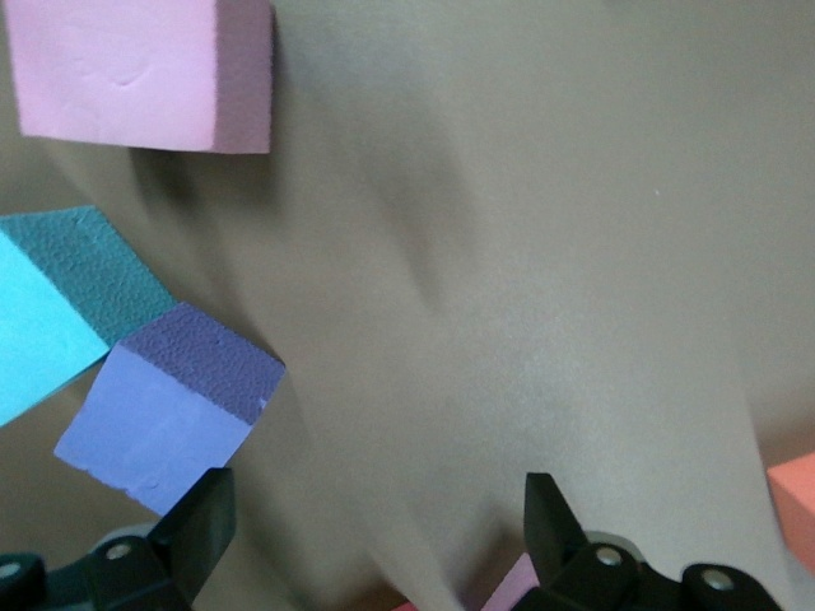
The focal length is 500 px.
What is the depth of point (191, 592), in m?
0.12
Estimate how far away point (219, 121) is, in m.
0.16
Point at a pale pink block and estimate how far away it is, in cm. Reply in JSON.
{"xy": [171, 75], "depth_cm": 15.4}
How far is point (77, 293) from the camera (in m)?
0.18
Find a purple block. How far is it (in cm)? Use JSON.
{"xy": [159, 419], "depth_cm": 19.1}
